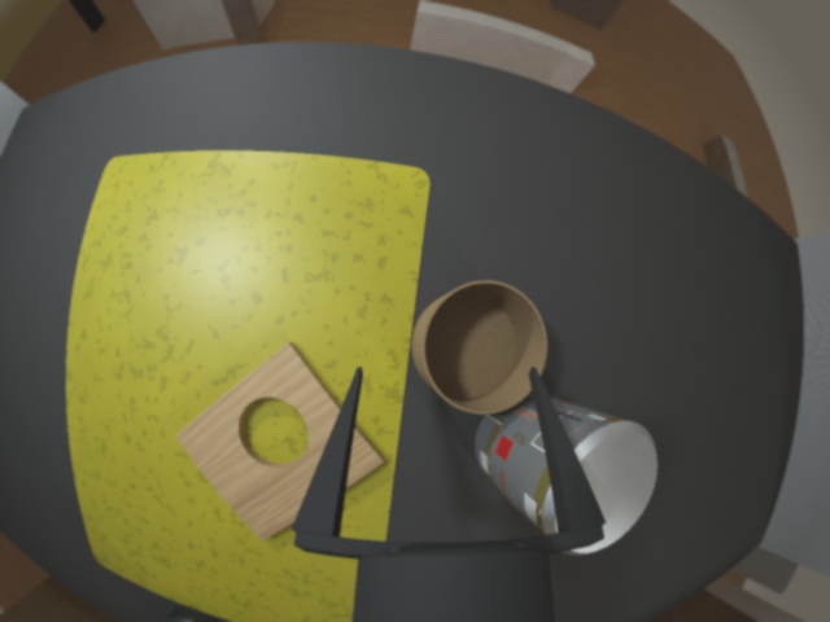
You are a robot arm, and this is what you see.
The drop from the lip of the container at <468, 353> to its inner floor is 4 cm.
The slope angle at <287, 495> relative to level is 0 deg.
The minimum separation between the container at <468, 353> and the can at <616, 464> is 1 cm.
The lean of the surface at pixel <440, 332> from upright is 90 deg.
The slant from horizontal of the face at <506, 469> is 90 deg.
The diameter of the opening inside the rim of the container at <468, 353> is 7 cm.
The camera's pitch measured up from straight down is 9 deg.
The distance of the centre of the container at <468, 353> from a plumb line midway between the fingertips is 3 cm.
